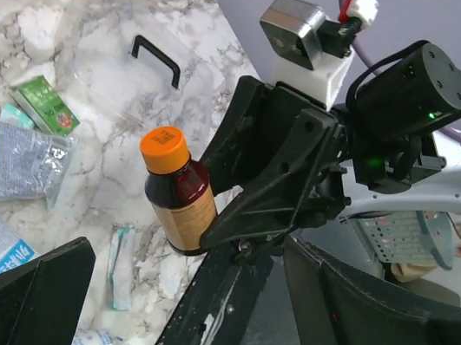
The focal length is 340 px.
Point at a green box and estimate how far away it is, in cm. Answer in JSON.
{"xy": [37, 97], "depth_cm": 31.8}
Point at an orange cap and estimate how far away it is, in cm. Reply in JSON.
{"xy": [164, 149], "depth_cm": 20.2}
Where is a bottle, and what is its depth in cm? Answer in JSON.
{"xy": [178, 190], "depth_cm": 21.8}
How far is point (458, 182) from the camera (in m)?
0.40
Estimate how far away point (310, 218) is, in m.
0.48
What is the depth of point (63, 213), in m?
0.34
